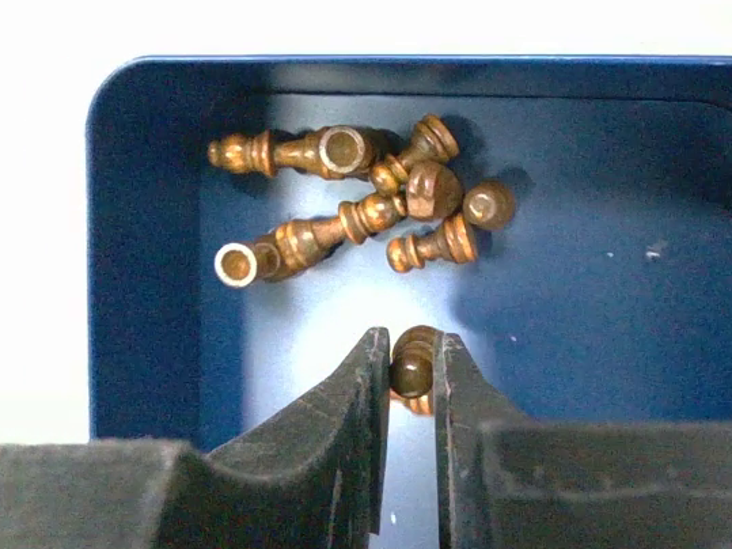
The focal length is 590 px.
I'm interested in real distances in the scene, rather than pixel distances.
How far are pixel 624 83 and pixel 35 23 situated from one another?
0.21 m

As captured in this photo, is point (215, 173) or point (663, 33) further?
point (215, 173)

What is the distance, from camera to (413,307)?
198 mm

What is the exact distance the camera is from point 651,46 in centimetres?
17.0

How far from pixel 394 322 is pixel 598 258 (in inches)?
2.76

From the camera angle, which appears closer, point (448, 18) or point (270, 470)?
point (270, 470)

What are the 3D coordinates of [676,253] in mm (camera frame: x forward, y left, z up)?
(171, -96, 6)

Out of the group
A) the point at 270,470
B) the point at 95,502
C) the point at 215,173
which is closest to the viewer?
the point at 95,502

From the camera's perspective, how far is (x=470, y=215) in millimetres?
163

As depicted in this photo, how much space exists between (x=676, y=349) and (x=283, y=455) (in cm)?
14.6

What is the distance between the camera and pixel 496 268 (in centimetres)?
18.8

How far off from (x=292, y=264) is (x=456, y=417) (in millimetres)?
114

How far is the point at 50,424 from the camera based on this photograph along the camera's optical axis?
24.8 centimetres

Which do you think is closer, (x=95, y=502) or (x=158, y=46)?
(x=95, y=502)

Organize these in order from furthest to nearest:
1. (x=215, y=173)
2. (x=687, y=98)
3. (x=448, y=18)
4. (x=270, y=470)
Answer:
1. (x=215, y=173)
2. (x=448, y=18)
3. (x=687, y=98)
4. (x=270, y=470)

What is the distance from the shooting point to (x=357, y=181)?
0.649 feet

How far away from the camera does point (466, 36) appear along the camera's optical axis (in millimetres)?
186

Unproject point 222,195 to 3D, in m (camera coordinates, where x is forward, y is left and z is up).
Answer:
(0.212, 0.049, 0.028)

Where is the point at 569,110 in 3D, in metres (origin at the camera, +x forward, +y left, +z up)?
(0.176, -0.063, 0.051)

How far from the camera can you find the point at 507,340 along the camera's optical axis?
0.19 meters

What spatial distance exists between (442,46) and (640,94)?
64 mm

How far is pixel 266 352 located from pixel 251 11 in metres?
0.12

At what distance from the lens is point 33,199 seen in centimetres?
23.9
